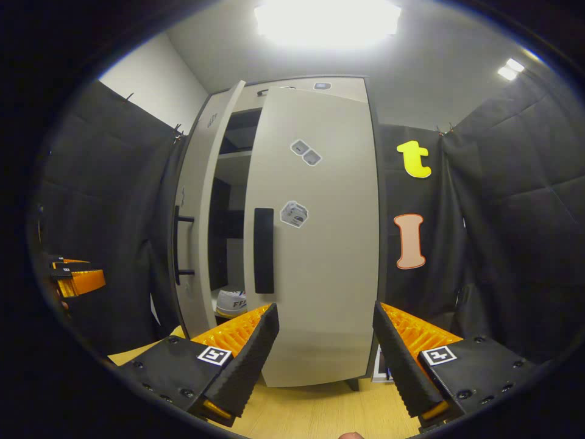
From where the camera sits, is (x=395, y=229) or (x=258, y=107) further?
(x=395, y=229)

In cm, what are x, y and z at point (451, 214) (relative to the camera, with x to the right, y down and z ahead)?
(86.7, -4.0, 80.9)

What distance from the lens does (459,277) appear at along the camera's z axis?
711mm

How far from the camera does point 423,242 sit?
0.88m

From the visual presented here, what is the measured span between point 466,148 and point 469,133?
0.327 feet

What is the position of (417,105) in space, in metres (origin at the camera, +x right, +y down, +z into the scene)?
(0.814, -0.930, 0.929)

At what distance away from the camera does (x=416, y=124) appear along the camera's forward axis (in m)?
0.93

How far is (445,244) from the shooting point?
811 mm

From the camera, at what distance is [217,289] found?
61.4 cm

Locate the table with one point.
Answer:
[314,414]

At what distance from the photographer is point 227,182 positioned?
2.323 feet

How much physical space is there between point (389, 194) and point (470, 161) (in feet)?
1.68

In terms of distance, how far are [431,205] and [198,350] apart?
1.18 metres

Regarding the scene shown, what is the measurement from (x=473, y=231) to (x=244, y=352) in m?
1.05

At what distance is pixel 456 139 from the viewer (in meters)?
0.72

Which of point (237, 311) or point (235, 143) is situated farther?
point (235, 143)

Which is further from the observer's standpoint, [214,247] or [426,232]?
[426,232]

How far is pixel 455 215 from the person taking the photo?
0.78 m
